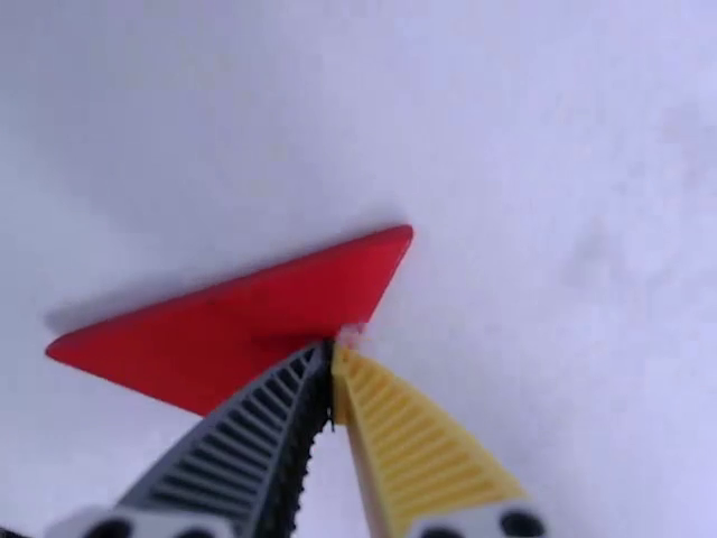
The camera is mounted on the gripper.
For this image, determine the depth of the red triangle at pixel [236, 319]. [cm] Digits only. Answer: 12.5
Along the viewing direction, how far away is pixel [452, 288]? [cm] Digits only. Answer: 12.8
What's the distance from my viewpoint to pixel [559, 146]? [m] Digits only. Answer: 0.114
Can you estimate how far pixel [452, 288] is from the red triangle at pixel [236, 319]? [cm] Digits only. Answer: 5.4
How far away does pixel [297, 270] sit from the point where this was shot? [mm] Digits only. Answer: 122
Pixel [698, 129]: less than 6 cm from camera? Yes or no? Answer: No.
